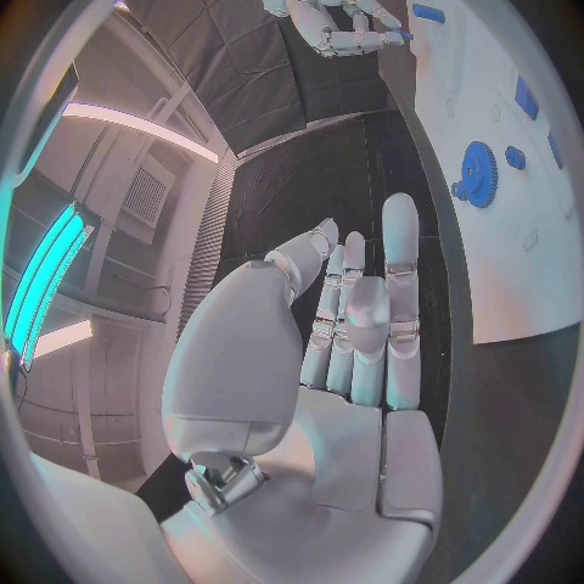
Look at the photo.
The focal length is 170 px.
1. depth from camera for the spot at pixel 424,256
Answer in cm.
61.5
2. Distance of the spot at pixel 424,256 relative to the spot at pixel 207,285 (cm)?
136.9
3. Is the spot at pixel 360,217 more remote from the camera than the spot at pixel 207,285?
no
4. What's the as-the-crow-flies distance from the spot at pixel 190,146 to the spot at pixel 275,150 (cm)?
96.9
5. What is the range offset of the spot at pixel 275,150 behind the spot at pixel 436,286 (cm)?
47.9
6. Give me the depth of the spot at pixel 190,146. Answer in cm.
119.7
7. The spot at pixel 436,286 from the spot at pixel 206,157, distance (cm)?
220.8
